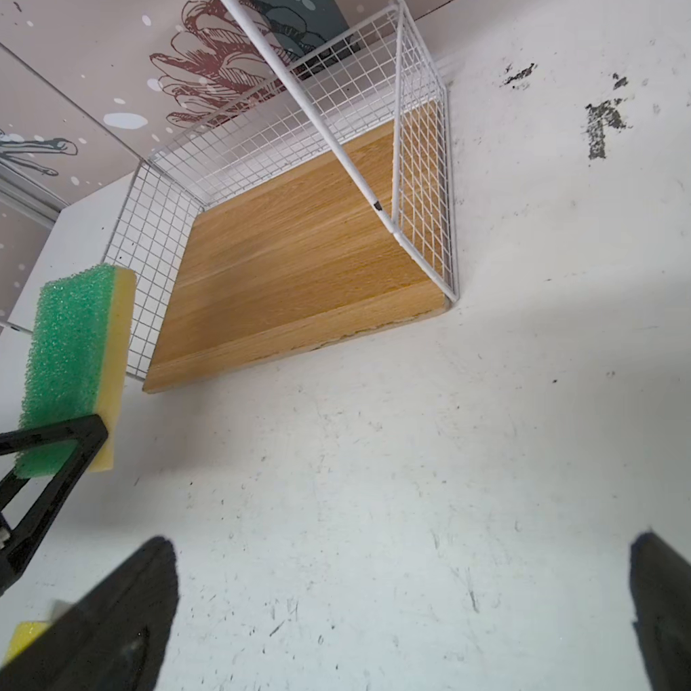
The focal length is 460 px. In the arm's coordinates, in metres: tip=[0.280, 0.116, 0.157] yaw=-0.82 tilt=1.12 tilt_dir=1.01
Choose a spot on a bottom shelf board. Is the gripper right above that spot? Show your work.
Bottom shelf board: at (298, 275)
Where the gripper would land: (553, 589)
Error right in the image: about -0.158 m
Error up in the image: about 0.205 m
Image right, in the arm's axes = (cos(yaw), sin(yaw)) = (cos(-0.82), sin(-0.82)) = (0.682, -0.731)
Image up, in the arm's axes = (-sin(yaw), cos(yaw)) = (0.731, 0.682)
Move = error right * image right + error up * image up = -0.158 * (0.682, -0.731) + 0.205 * (0.731, 0.682) = (0.042, 0.255) m
Goal = tip + move = (0.280, 0.116) + (0.042, 0.255) = (0.322, 0.371) m
Length of the move = sqrt(0.042^2 + 0.255^2) = 0.258 m
Lined up (within 0.02 m)? 0.258 >= 0.02, so no
